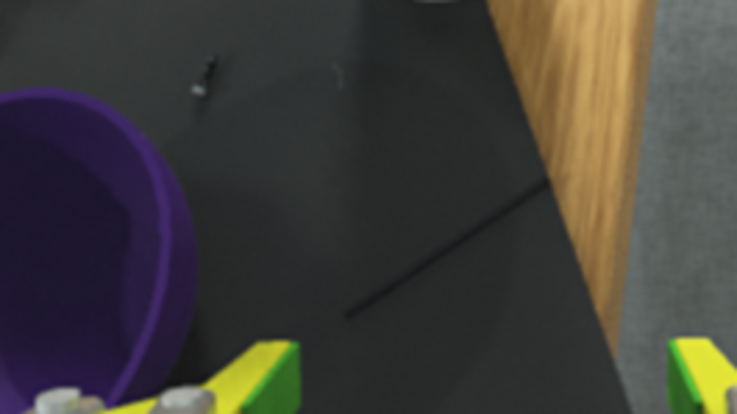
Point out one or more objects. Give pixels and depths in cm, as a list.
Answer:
- bolt [207,76]: 30.8 cm

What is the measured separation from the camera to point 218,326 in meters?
0.280

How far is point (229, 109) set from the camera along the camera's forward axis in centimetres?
30.4

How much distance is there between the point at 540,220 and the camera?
9.55 inches

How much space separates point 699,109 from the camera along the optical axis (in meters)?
1.142

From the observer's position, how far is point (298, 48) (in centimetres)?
29.9

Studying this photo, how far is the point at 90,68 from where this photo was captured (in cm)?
33.7
